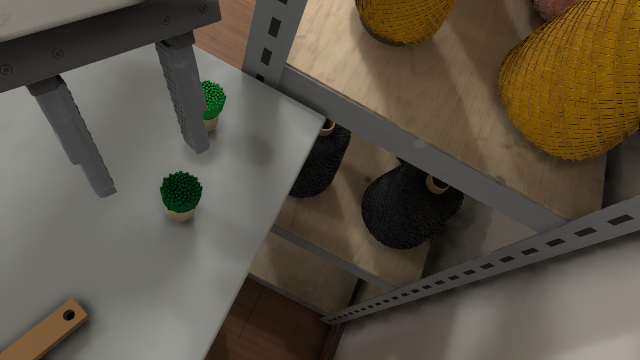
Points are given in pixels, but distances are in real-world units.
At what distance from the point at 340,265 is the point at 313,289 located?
347 millimetres

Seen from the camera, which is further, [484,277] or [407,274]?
[407,274]

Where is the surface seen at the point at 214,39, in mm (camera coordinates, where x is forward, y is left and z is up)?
(1414, 334, 445)

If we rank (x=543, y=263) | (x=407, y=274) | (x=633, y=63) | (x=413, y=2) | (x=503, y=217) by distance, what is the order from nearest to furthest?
(x=633, y=63)
(x=413, y=2)
(x=543, y=263)
(x=503, y=217)
(x=407, y=274)

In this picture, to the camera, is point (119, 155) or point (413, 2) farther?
point (413, 2)

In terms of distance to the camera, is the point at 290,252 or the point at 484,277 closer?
the point at 484,277

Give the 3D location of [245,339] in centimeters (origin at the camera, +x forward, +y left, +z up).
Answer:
(109.9, 18.3, -39.2)

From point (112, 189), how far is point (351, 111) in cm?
22.7

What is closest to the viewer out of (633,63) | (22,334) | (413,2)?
(22,334)

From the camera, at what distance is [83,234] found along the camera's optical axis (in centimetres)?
32.4

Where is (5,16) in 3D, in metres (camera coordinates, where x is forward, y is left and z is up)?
(0.176, 0.124, 0.064)

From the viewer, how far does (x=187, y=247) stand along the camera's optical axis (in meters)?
0.341

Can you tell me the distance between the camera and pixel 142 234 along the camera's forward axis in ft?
1.101

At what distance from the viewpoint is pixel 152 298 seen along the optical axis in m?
0.321

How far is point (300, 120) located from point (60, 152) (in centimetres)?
19.7

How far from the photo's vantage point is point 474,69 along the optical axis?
0.467 m

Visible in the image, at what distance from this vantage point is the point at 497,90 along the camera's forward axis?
46.4 cm

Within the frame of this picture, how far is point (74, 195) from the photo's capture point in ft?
1.090

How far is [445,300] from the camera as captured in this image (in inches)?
27.12

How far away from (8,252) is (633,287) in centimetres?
49.2

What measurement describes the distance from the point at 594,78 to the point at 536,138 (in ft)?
0.245

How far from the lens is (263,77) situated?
1.384 feet

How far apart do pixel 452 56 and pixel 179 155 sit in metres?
0.292
